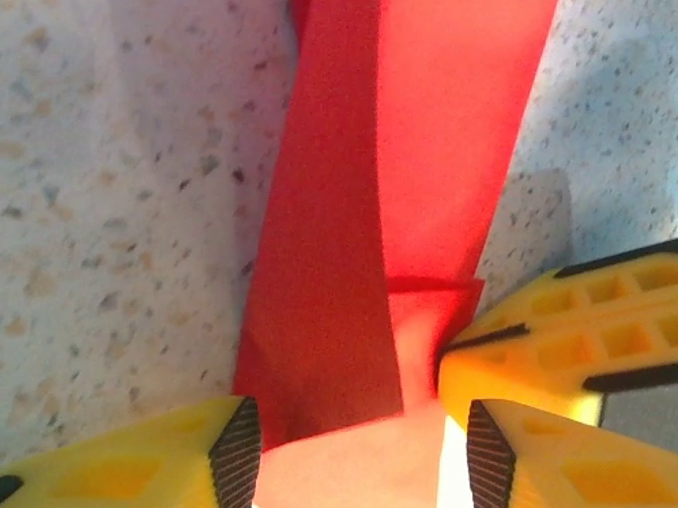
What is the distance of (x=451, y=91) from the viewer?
11.0 cm

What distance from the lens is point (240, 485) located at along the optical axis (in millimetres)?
86

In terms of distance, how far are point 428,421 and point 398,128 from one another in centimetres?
7.3

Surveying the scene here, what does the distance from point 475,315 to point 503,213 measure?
27 millimetres

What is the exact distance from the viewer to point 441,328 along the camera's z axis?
0.13 m

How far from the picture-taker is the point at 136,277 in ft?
0.28

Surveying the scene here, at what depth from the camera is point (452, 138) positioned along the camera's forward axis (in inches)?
4.45

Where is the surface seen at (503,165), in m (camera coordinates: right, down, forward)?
(0.039, -0.021, 0.124)

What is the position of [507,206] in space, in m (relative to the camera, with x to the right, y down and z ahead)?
(0.042, -0.012, 0.132)

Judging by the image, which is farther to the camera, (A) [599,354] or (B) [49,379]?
(A) [599,354]

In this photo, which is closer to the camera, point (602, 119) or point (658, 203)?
point (602, 119)

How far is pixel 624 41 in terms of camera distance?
14.3 centimetres

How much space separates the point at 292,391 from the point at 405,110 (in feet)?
0.19

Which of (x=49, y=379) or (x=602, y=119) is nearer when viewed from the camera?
(x=49, y=379)

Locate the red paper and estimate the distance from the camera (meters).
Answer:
(396, 149), 0.106 meters

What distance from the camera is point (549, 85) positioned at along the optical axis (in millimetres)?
130

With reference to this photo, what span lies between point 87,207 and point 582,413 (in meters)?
0.09

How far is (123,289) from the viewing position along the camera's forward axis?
0.281 feet
